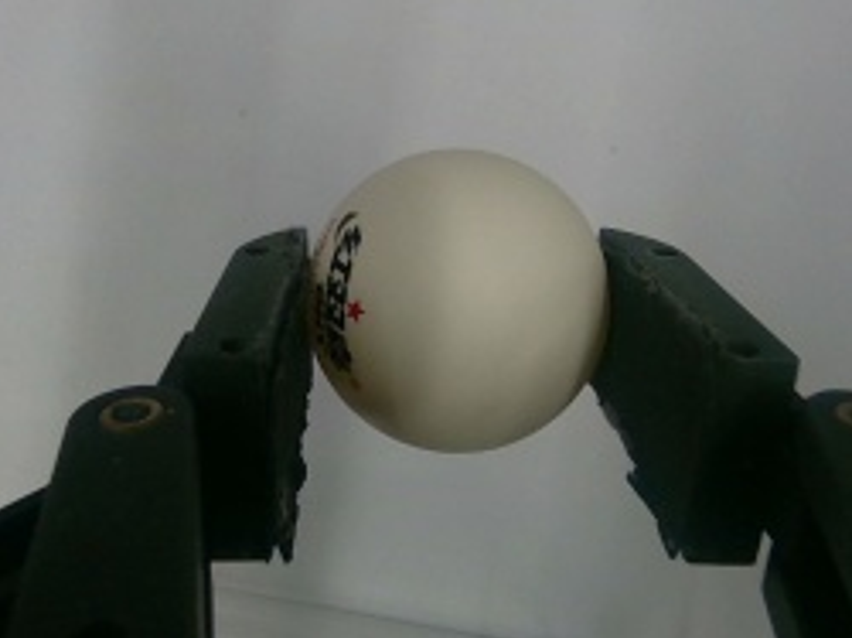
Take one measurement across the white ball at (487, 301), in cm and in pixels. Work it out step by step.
Physical size ≈ 3.3 cm
Endpoints: (315, 301), (604, 301)
Size in the image = 604 − 315 = 289 px
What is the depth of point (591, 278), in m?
0.08
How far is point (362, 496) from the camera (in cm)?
25.9
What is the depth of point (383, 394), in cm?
8.0
